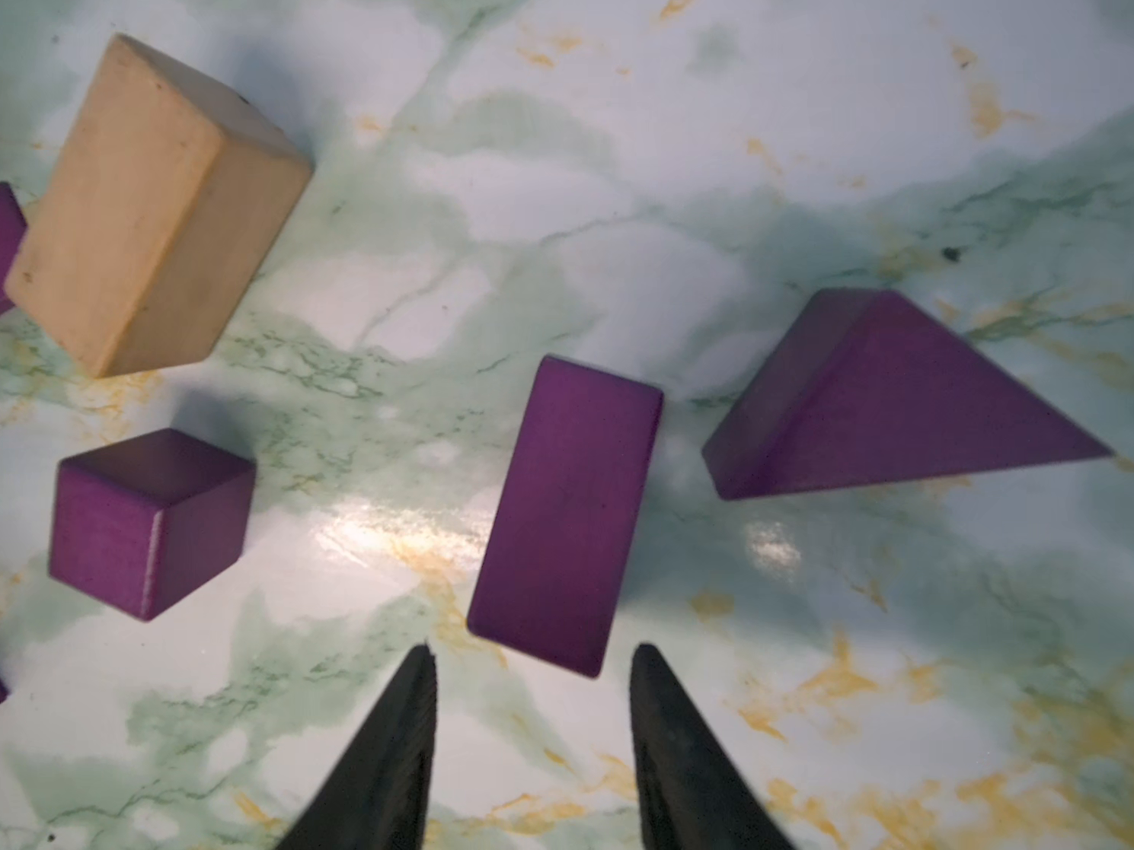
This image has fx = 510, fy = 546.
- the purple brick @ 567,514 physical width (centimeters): 3
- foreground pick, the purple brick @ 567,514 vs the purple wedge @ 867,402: purple wedge
